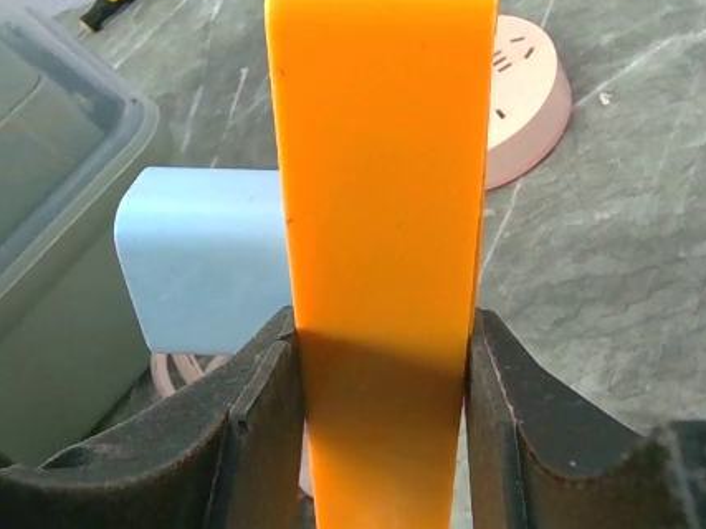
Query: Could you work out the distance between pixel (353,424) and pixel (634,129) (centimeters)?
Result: It's about 25.6 centimeters.
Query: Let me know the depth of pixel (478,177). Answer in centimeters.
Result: The depth is 10.5 centimeters.
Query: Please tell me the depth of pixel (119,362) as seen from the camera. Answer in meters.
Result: I'd estimate 0.390 meters.
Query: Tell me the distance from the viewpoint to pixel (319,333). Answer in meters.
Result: Roughly 0.129 meters from the viewpoint.
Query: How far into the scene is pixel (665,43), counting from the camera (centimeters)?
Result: Around 35.3 centimeters.
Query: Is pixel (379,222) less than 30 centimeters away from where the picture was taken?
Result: Yes
